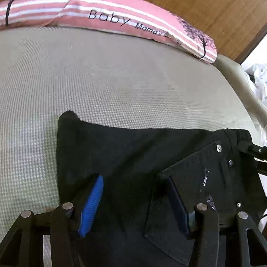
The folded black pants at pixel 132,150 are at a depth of 13.9 cm.
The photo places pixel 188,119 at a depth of 23.3 cm.
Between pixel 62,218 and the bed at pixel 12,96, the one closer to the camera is pixel 62,218.
